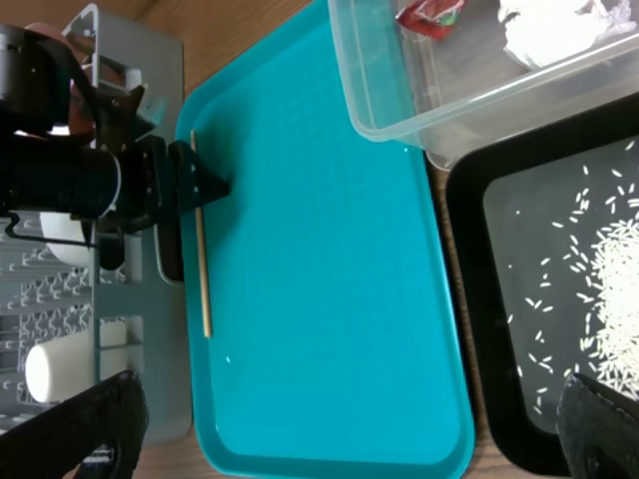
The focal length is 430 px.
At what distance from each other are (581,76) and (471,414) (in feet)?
0.68

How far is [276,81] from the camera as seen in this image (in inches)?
17.40

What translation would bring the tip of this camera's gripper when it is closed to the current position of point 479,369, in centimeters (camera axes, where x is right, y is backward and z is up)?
(9.2, -16.4, -4.5)

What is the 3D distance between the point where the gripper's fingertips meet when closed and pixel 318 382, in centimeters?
28.8

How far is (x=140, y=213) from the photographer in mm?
390

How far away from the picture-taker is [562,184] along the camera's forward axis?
0.26 m

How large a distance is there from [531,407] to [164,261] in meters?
0.40

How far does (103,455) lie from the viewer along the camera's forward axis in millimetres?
84

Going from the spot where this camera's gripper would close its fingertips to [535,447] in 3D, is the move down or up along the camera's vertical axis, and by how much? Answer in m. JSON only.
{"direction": "down", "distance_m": 0.090}

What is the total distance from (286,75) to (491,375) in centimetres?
33.3

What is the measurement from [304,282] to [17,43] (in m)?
0.27

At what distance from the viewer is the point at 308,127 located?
40.7 centimetres

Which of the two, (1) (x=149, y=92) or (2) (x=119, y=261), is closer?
(2) (x=119, y=261)

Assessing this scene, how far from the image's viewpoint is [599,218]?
0.24m

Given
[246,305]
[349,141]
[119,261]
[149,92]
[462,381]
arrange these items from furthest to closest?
1. [149,92]
2. [119,261]
3. [246,305]
4. [349,141]
5. [462,381]

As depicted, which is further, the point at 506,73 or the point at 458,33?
the point at 458,33

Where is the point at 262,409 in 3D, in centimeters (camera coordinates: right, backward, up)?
(-5.2, -41.0, -15.9)

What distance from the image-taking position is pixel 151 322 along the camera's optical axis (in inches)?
18.72

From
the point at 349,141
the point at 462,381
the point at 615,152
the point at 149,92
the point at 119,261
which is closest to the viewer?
the point at 615,152

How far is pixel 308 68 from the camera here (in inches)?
16.29

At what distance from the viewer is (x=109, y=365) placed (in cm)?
44.4

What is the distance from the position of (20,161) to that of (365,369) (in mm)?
292

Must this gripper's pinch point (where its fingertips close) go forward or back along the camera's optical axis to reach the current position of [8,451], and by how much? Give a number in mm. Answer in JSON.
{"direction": "back", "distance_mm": 31}

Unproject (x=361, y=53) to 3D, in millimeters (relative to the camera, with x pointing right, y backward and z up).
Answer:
(25, -255, 111)

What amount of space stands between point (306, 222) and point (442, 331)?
6.28 inches

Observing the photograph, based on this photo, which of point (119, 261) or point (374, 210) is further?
point (119, 261)

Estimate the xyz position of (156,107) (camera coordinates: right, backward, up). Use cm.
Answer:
(-19.1, -52.2, 15.6)
